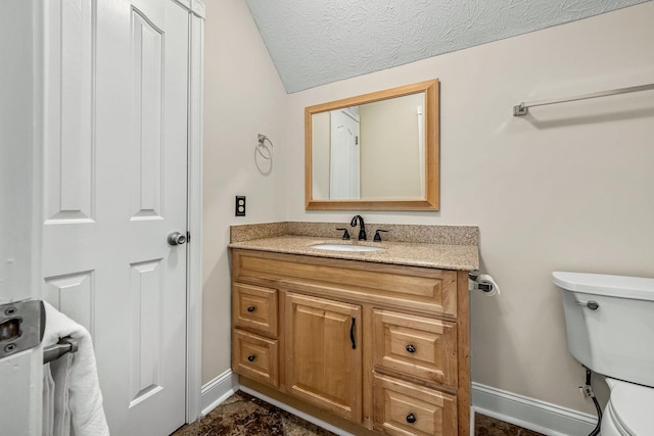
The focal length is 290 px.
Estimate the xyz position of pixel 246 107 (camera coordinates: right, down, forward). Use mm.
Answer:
(-497, -684, 1810)

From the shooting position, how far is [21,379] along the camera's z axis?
1.13ft

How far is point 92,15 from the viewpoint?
3.52 feet

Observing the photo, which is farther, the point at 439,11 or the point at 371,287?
the point at 439,11

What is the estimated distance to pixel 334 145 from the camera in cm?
200

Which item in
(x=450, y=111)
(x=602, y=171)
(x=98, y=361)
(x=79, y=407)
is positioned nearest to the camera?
(x=79, y=407)

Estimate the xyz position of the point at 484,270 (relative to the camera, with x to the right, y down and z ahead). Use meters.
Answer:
(0.83, 0.28, 1.54)

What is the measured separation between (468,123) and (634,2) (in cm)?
77

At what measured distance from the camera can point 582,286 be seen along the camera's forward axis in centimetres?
118

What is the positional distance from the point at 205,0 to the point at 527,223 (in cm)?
201

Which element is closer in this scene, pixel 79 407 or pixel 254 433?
pixel 79 407

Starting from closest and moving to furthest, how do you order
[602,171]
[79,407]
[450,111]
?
[79,407], [602,171], [450,111]

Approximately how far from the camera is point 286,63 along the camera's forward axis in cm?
201

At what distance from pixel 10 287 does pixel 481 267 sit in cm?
170

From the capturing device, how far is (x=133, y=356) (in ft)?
4.04

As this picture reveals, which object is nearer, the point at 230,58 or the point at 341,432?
the point at 341,432

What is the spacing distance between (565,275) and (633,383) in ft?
1.42

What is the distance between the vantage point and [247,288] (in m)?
1.62

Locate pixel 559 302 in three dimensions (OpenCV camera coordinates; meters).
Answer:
(1.11, 0.41, 1.40)

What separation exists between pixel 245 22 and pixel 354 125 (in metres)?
0.91

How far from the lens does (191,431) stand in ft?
4.62

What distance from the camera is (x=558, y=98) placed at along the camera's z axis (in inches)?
55.0

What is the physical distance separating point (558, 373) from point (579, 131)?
1.15 meters
